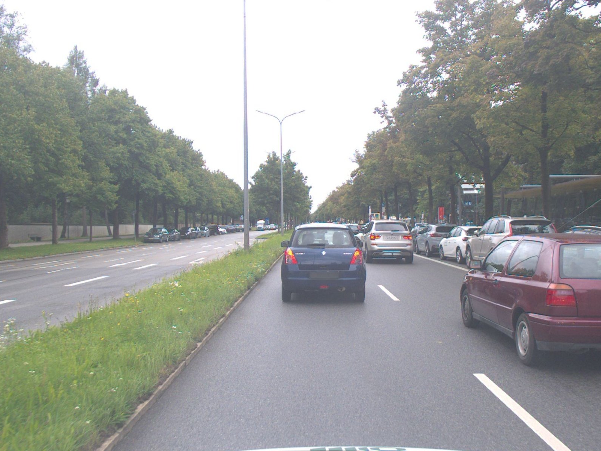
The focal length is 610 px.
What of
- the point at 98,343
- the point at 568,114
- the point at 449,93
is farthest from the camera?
the point at 449,93

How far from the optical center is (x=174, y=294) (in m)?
9.42

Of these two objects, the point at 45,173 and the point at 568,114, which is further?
the point at 45,173

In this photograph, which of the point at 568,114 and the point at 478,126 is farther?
the point at 478,126

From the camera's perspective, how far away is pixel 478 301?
28.5 feet

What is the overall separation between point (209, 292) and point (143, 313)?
103 inches

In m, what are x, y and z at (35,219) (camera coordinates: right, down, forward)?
(-31.22, -0.68, 72.91)

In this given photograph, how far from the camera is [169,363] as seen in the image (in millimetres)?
6106

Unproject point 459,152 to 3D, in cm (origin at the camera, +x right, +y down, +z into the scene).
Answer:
(855, -375, 3231)

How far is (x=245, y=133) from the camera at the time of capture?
2202 centimetres

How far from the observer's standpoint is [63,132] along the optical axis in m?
38.9

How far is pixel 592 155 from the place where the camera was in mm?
43895

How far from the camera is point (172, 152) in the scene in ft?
231

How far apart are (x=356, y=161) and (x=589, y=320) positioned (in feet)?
229

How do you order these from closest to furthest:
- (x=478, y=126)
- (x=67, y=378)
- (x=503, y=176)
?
1. (x=67, y=378)
2. (x=478, y=126)
3. (x=503, y=176)

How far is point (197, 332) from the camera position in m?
7.57

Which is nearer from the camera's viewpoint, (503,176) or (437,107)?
(437,107)

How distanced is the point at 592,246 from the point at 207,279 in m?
8.33

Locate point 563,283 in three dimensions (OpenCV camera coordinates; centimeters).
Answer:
(262, 55, 593)

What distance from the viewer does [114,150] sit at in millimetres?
56028

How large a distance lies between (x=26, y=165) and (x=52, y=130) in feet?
9.87

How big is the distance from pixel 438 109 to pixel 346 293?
1716cm

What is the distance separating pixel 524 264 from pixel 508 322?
81 centimetres
